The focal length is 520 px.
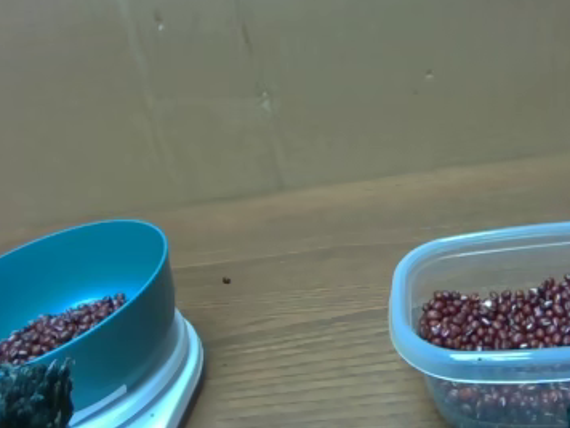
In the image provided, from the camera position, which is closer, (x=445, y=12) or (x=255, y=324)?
(x=255, y=324)

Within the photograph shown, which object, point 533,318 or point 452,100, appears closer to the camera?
point 533,318

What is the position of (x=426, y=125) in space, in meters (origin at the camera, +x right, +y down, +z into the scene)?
(0.163, -0.101, 0.582)

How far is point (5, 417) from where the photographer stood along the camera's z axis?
80 millimetres

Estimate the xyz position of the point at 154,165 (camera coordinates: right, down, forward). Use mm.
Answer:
(-164, -61, 676)

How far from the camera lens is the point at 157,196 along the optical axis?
2.281ft

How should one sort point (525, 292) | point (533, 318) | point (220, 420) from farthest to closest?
point (220, 420), point (525, 292), point (533, 318)

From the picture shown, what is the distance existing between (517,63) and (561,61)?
0.145ft

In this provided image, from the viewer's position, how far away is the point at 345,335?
38.3 centimetres

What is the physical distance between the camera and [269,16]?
0.56m

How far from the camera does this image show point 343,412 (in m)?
0.32

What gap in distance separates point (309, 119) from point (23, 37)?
0.35m

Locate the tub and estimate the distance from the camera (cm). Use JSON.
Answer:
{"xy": [415, 276], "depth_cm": 31.9}

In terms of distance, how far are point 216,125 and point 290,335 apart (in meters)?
0.32

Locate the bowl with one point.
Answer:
(128, 287)

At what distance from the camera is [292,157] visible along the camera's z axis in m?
0.63

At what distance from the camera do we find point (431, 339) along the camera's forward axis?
0.30 m

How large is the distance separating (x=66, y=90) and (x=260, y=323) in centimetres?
41.1

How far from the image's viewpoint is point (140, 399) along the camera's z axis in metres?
0.33
